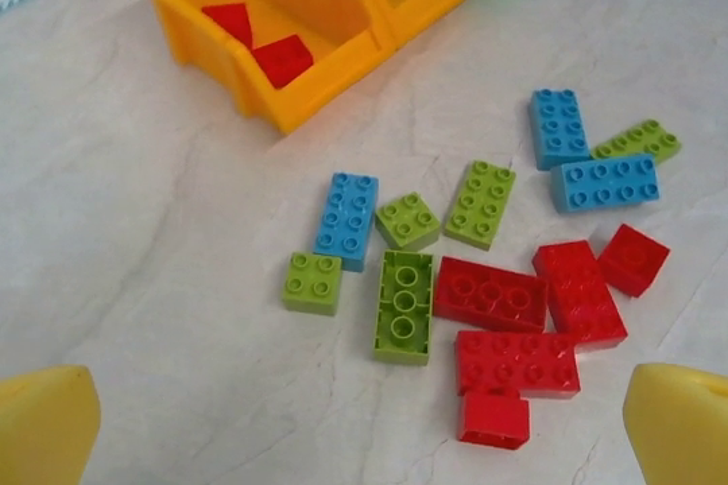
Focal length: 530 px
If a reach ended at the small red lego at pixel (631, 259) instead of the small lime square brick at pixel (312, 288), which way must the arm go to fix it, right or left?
left

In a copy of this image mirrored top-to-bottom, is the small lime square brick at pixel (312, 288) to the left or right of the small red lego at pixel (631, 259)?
left

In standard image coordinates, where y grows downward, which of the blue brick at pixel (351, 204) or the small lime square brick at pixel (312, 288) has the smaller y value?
the blue brick

